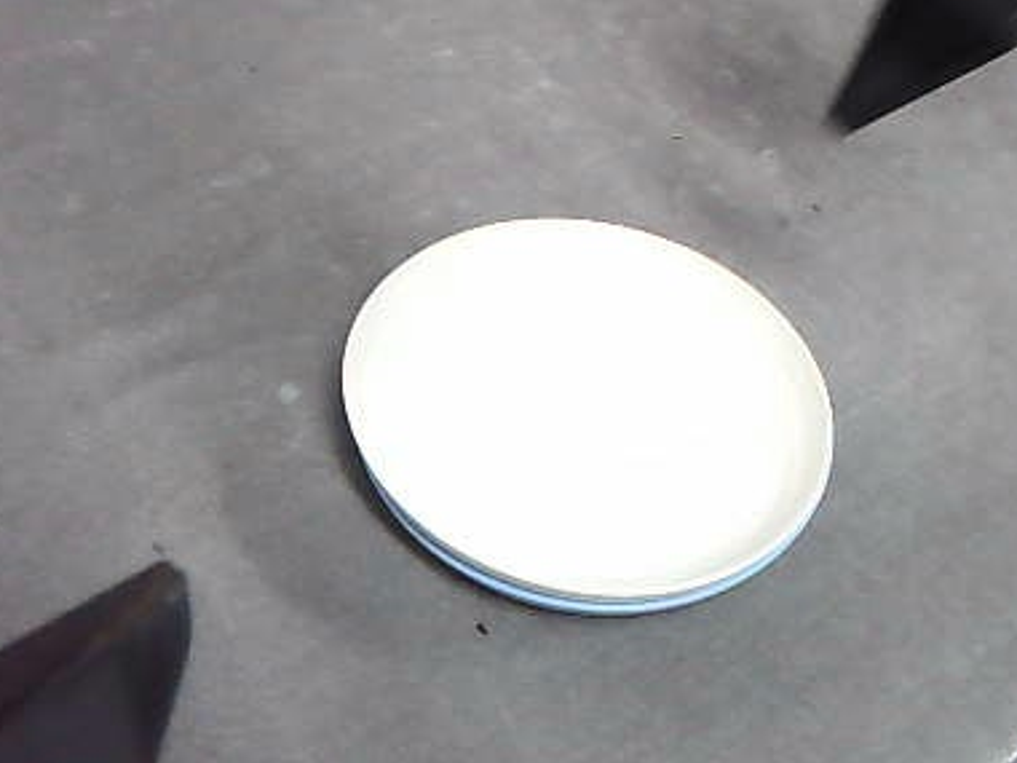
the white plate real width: 204mm
